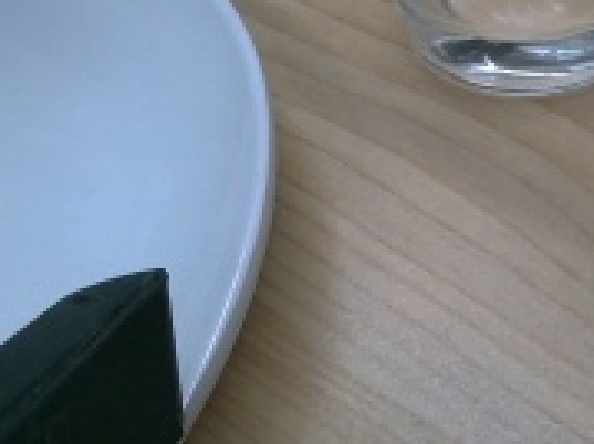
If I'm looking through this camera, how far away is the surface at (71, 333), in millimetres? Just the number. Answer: 76
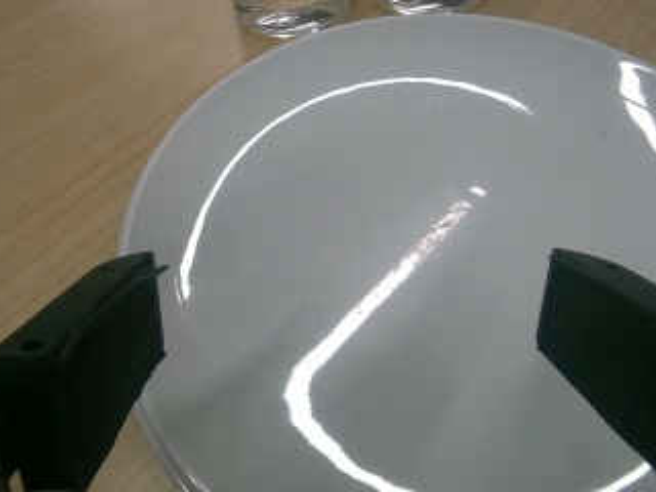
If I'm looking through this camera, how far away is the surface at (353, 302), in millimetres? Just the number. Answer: 144
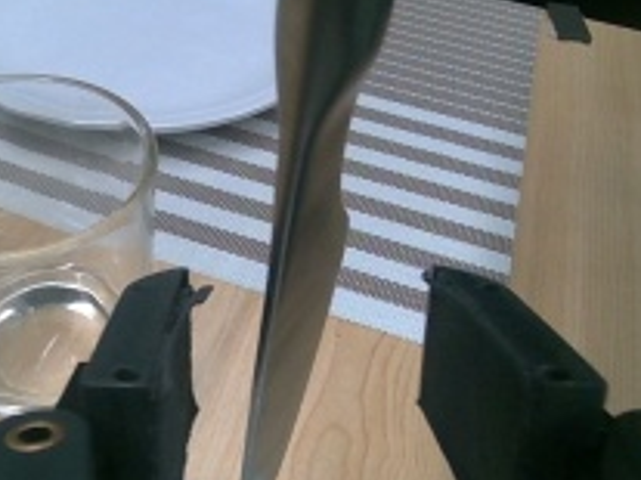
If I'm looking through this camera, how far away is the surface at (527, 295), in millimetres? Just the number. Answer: 274
